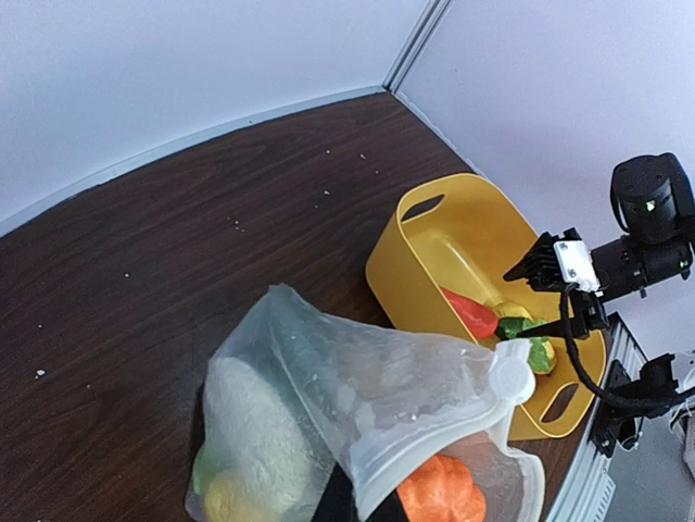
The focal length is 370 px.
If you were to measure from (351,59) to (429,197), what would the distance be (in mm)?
351

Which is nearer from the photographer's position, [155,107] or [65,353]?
[65,353]

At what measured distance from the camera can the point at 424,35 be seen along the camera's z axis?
0.627m

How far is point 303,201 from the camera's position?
1.547 feet

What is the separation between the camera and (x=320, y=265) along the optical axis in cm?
43.4

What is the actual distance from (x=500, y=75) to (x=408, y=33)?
202 mm

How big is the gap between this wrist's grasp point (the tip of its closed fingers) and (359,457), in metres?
0.016

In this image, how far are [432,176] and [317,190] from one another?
0.734ft

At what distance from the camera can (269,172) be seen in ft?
1.552

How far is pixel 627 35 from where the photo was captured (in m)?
0.398

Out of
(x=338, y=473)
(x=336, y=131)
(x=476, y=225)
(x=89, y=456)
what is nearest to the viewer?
(x=338, y=473)

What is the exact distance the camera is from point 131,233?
357 millimetres

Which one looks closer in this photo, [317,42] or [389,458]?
[389,458]

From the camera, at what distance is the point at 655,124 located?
0.439 m

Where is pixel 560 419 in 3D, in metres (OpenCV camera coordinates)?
(0.227, 0.163, 0.340)

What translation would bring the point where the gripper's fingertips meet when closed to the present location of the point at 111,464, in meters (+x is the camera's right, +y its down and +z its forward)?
(-0.220, 0.119, 0.152)

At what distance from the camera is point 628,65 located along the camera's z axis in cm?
42.4

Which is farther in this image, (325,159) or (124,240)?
(325,159)

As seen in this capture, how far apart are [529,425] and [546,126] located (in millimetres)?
533

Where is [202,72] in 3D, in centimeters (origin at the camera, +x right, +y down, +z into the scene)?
(-19.9, -25.7, 39.6)

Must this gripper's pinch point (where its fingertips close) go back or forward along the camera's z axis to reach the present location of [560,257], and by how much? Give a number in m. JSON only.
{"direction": "forward", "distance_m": 0.178}

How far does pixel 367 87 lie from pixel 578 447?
0.767 meters

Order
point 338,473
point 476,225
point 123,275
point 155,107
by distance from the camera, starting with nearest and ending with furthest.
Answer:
point 338,473 → point 123,275 → point 155,107 → point 476,225

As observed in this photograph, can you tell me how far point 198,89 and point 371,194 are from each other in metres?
0.288

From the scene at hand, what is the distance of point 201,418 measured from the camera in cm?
30.1

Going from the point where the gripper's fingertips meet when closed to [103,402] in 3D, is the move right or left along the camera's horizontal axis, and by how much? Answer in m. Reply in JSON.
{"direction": "left", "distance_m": 0.235}

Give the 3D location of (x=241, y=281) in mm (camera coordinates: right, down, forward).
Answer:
(-125, 10, 385)
